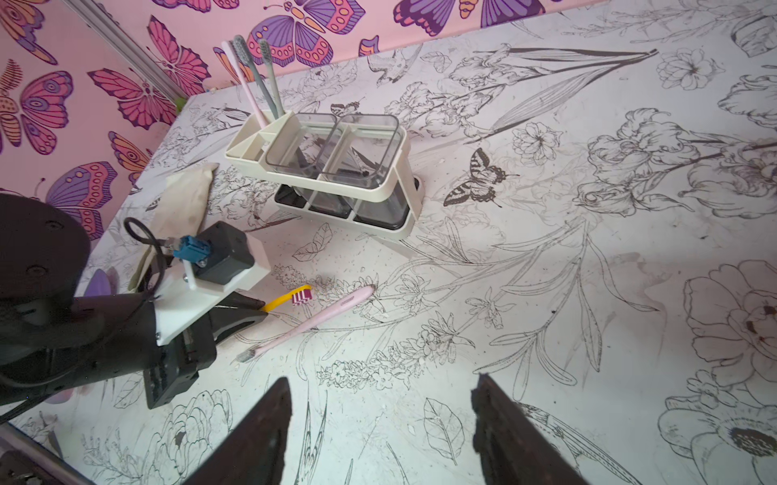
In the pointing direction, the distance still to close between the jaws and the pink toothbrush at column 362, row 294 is 7.6 inches.
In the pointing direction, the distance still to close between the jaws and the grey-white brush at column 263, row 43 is 11.3 inches.
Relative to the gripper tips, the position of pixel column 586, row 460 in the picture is lower.
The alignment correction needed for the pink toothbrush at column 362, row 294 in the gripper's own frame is 0.9 inches to the left and 4.3 inches down.
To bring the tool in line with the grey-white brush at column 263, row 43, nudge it left.
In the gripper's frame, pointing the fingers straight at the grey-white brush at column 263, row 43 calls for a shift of 5.1 inches to the left and 5.2 inches up.
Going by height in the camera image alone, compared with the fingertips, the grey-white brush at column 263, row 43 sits higher.
